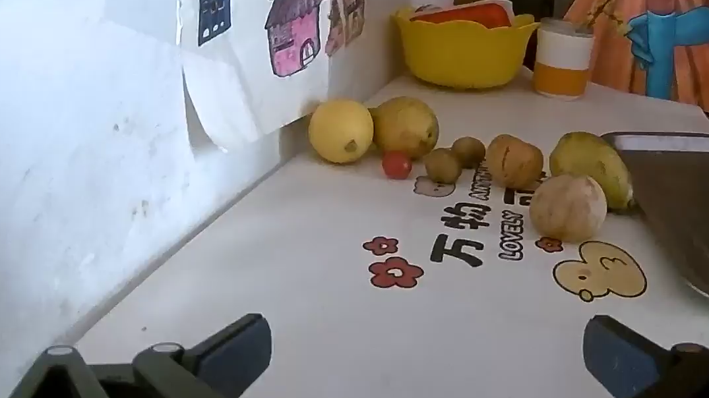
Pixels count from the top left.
If a robot sorting these two by position mixed up its rule and ordered them right-to-left instead of left-to-right, which comes first, the white-and-orange cup or the cherry tomato at (395,161)?
the white-and-orange cup
A caption banner slides in from one edge of the photo. From which edge, top or bottom, must it come to cover the white-and-orange cup before the cherry tomato at (395,161)?
top
Suppose the white-and-orange cup is rotated so it points at the cherry tomato at (395,161). Does it then point right or left in the camera's view?
left
If you ran a tape measure from the lens to each object, which of the white-and-orange cup or the cherry tomato at (395,161) would give the smaller reading?
the cherry tomato
